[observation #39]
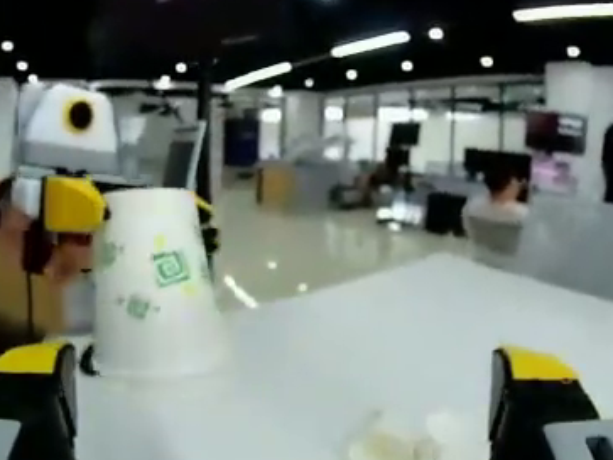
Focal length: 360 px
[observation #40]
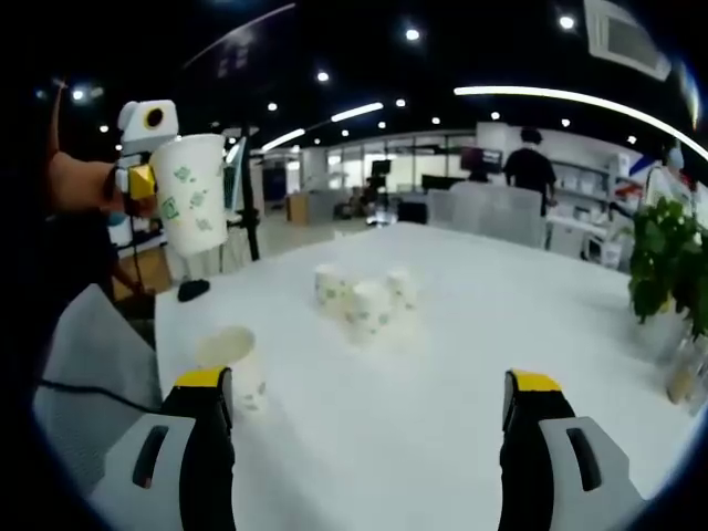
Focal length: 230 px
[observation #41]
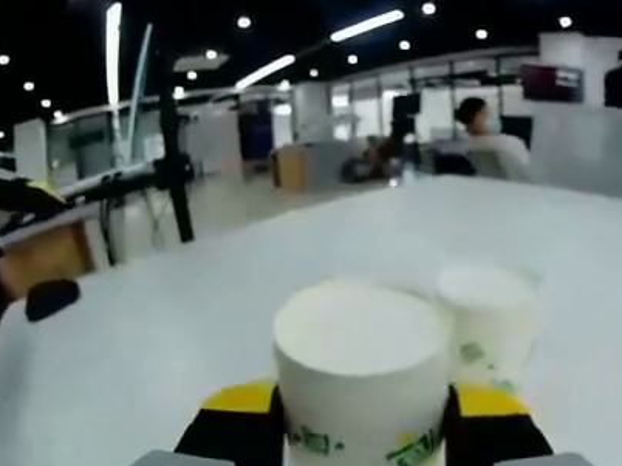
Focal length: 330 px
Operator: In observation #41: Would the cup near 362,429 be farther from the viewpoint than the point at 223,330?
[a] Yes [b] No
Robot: [b] No
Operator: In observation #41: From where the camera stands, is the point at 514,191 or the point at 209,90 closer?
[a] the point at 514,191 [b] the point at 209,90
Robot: [a] the point at 514,191
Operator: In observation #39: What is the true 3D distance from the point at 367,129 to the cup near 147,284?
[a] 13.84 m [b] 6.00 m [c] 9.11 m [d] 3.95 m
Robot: [b] 6.00 m
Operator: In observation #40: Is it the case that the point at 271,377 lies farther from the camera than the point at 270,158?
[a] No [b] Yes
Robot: [a] No
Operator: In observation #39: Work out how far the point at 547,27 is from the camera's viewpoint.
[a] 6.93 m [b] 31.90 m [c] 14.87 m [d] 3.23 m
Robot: [d] 3.23 m
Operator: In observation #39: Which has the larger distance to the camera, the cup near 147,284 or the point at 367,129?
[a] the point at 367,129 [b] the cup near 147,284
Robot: [a] the point at 367,129
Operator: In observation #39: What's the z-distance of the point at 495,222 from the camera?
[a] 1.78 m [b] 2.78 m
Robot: [a] 1.78 m
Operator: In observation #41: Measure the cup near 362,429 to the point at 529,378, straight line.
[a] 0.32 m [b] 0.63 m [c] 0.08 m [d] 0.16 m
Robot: [d] 0.16 m
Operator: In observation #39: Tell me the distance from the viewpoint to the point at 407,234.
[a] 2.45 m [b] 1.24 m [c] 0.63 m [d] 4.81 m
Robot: [d] 4.81 m
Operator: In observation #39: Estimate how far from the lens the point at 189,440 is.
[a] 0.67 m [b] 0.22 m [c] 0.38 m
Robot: [c] 0.38 m
